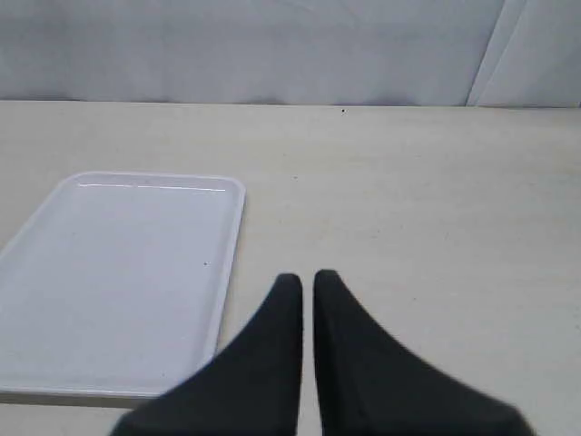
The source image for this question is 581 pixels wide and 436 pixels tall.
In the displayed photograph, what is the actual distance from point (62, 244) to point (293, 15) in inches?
16.90

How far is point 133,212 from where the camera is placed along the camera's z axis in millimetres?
464

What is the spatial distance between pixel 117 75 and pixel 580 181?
65.6 centimetres

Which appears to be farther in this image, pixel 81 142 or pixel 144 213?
pixel 81 142

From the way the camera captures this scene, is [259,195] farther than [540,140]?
No

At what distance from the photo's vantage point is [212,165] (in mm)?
548

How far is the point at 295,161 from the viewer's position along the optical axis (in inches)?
22.26

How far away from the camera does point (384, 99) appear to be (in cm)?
71.5

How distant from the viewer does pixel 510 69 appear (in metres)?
0.686

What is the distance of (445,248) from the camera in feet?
1.436

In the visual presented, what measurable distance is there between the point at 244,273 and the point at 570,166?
0.457 meters

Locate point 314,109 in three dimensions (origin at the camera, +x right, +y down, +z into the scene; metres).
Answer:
(0.039, -0.143, 0.705)

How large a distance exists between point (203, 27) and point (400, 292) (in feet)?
1.541

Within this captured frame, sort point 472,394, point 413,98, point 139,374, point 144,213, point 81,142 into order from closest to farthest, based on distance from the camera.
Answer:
1. point 472,394
2. point 139,374
3. point 144,213
4. point 81,142
5. point 413,98

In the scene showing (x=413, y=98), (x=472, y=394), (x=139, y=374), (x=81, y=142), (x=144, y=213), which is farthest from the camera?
(x=413, y=98)

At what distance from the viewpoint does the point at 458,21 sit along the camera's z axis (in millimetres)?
644

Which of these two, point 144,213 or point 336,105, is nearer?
point 144,213

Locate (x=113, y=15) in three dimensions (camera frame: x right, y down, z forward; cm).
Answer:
(-24.8, -25.9, 63.5)

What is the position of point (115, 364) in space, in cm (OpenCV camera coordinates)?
(-12.3, 11.6, 31.9)

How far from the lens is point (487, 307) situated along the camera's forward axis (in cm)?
37.7

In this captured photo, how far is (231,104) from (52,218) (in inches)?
13.30

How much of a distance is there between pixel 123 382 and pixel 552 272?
376 millimetres

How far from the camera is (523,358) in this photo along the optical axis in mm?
337
